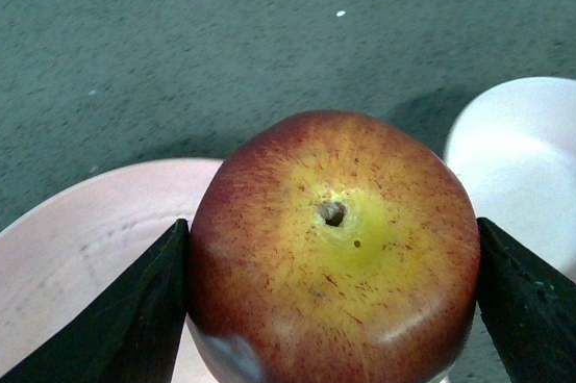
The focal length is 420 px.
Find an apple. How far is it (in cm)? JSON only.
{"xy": [333, 258], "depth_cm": 8.1}
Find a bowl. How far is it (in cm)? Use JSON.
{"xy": [532, 151], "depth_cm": 23.6}
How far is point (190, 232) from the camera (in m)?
0.10
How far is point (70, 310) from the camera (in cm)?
19.4
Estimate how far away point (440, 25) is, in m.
0.29
